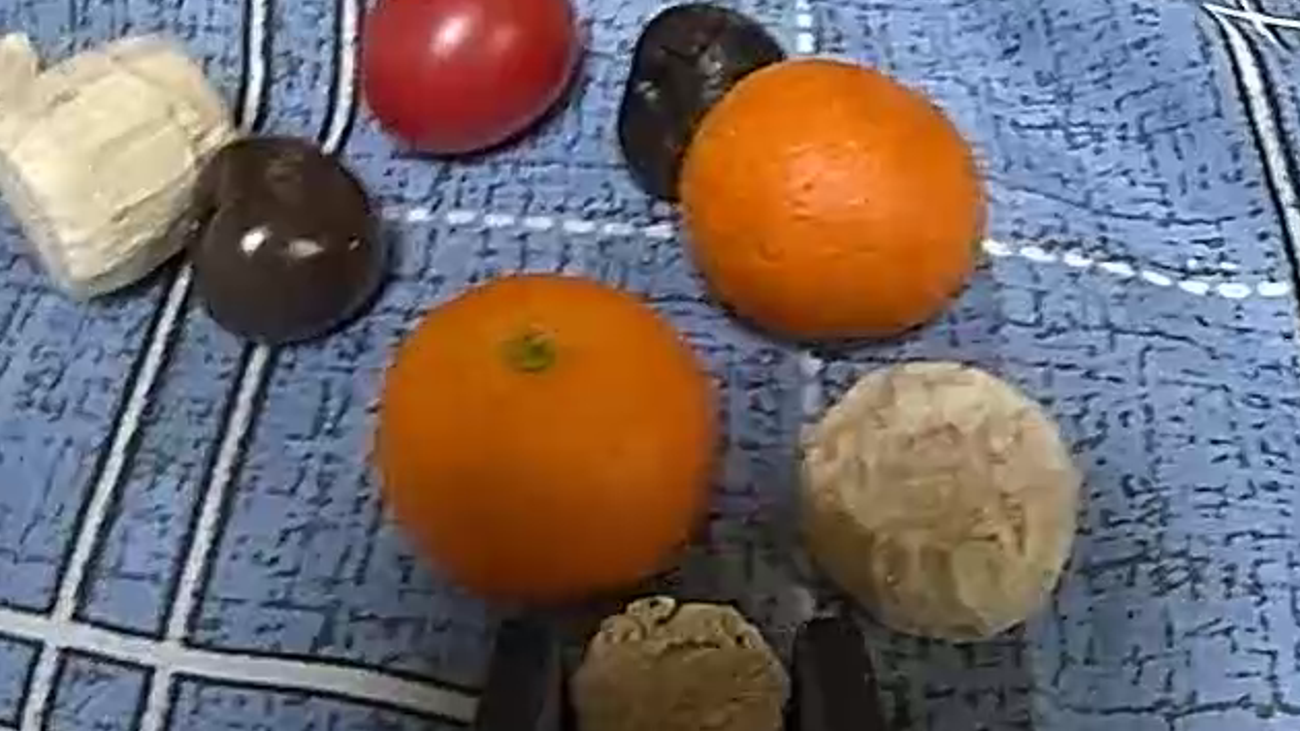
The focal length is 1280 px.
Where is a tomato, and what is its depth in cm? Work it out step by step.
Position in the image: (469, 46)
Edge pixels: (358, 48), (582, 48)
Apparent span = 582 - 358 = 224 px
Real span ~ 3.1 cm
Distance = focal length * real span / apparent span = 1280 * 3.1 / 224 = 17.7 cm
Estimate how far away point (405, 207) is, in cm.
17.4
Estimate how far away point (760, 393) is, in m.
0.15
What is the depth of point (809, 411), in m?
0.15
